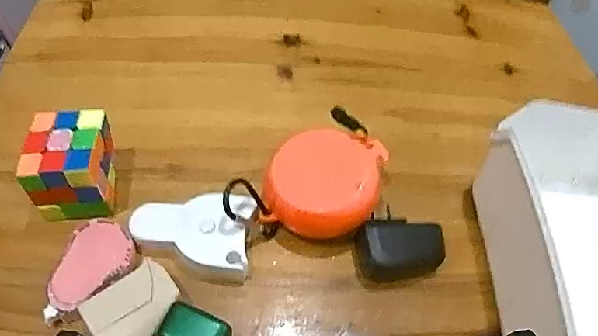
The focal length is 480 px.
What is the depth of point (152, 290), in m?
0.269
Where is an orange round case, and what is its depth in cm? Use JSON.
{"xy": [320, 185], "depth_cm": 30.3}
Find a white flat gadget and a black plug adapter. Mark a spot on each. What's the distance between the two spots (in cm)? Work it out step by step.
White flat gadget: pixel (197, 235), depth ≈ 29.8 cm
Black plug adapter: pixel (398, 251), depth ≈ 30.2 cm
Difference in the image plane ≈ 12.8 cm
Depth difference = 30.2 − 29.8 = 0.4 cm
Straight-line distance = √(difference in the image plane² + depth difference²) = √(12.8² + 0.4²) = 12.8 cm
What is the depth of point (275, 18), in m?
0.462
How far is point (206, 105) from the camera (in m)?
0.387
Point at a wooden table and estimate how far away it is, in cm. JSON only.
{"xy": [259, 53], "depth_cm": 43.0}
